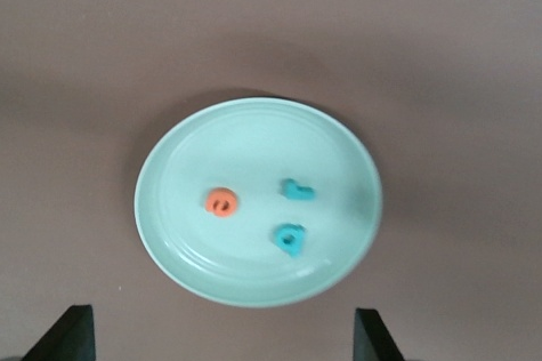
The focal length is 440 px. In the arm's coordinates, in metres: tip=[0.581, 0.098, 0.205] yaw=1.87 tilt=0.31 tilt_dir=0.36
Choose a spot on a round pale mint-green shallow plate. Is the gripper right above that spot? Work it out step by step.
Round pale mint-green shallow plate: pixel (245, 144)
Spot straight below the gripper: (235, 127)
Gap right in the picture ≈ 0.007 m
Gap up in the picture ≈ -0.016 m
Picture right, in the arm's axes = (cos(yaw), sin(yaw)) = (cos(1.87), sin(1.87)) = (-0.295, 0.956)
Picture up, in the arm's axes = (-sin(yaw), cos(yaw)) = (-0.956, -0.295)
Move = gap right × picture right + gap up × picture up = 0.007 × (-0.295, 0.956) + (-0.016) × (-0.956, -0.295) = (0.013, 0.011) m
New position = tip + move = (0.581, 0.098) + (0.013, 0.011) = (0.594, 0.109) m
Length of the move = √(0.013² + 0.011²) = 0.017 m
Lined up (within 0.02 m)? 0.017 < 0.02, so yes
